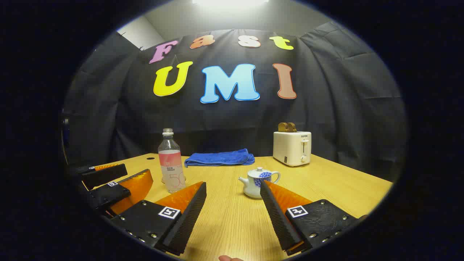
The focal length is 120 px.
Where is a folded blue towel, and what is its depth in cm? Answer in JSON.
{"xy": [219, 158], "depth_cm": 57.5}
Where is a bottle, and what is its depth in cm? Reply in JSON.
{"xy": [171, 161], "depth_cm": 24.3}
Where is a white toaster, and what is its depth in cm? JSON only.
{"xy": [292, 147], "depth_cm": 44.0}
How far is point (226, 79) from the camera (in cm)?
65.1
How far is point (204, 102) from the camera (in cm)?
65.5
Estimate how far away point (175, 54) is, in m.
0.661
